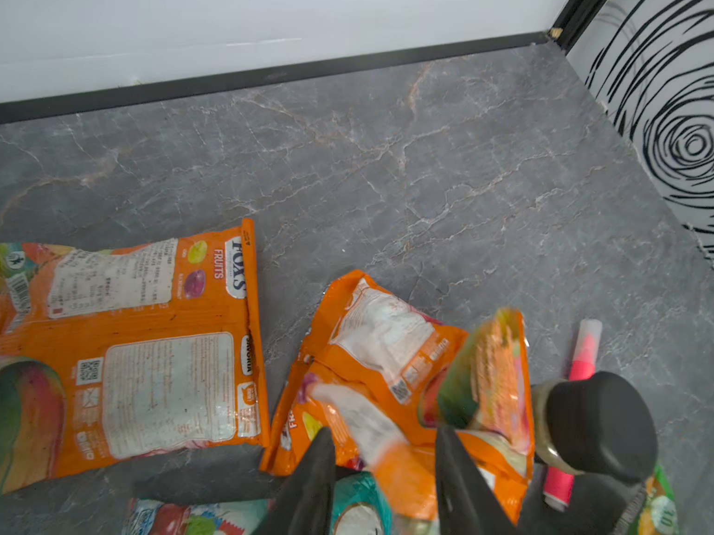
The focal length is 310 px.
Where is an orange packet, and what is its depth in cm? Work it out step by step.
Location: (116, 366)
Edges: (87, 252), (108, 464)
Size in the image = sqrt((108 - 87)^2 + (464 - 252)^2) = 213 px
Physical size: about 11.4 cm
Distance from the camera = focal length * physical size / size in the image = 310 * 11.4 / 213 = 16.6 cm
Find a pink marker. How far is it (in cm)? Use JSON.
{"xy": [558, 499], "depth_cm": 20.6}
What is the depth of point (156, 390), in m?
0.17
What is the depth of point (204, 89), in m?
0.28
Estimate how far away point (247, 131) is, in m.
0.27
